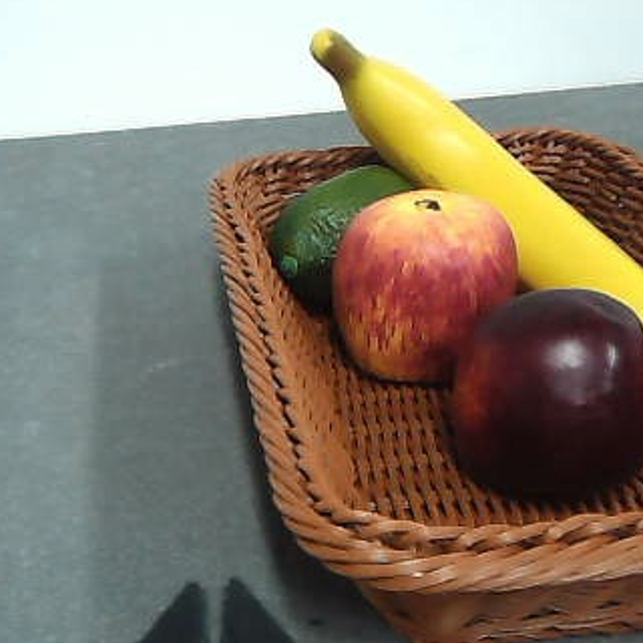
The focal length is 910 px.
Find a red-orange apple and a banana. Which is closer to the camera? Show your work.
Red-orange apple: pixel (426, 258), depth ≈ 32.2 cm
Banana: pixel (426, 137), depth ≈ 39.6 cm
Depths: 32.2 < 39.6
Closer to the camera: red-orange apple
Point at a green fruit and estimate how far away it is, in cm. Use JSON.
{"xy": [310, 228], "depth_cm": 38.8}
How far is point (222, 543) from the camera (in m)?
0.30
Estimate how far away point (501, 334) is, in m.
0.28
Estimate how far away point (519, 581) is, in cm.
20.8
